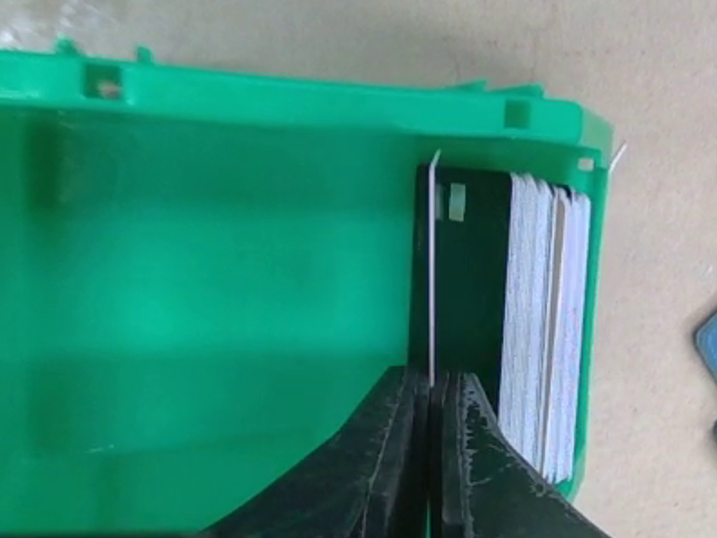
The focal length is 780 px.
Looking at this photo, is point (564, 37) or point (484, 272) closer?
point (484, 272)

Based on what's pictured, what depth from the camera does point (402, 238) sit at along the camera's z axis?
25.9 centimetres

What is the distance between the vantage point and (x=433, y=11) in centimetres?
25.0

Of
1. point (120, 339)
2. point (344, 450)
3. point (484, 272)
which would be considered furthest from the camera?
point (120, 339)

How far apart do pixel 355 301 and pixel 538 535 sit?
0.186m

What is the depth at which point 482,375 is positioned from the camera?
0.220 metres

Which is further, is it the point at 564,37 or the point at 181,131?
the point at 564,37

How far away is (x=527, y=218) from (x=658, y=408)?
0.434 feet

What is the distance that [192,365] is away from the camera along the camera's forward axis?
9.82 inches

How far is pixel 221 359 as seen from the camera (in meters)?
0.251

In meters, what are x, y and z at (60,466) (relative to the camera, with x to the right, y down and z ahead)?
(-0.086, 0.058, 0.243)

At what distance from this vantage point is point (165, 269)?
0.243 meters

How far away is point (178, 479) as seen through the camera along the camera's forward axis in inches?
9.71

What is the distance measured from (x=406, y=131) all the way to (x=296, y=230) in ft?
0.280

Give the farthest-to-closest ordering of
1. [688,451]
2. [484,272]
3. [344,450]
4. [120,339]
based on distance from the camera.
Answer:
[688,451]
[120,339]
[484,272]
[344,450]

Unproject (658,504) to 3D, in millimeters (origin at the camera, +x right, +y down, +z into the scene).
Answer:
(121, 96, 302)

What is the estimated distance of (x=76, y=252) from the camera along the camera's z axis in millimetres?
236

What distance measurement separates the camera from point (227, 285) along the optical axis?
24.8 cm

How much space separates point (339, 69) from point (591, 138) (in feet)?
0.293

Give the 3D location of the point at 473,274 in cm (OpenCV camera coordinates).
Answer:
(3.4, 0.2, 22.2)

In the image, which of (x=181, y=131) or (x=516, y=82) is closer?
(x=181, y=131)

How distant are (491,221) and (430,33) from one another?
2.86 inches

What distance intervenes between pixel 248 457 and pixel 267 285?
0.055 metres
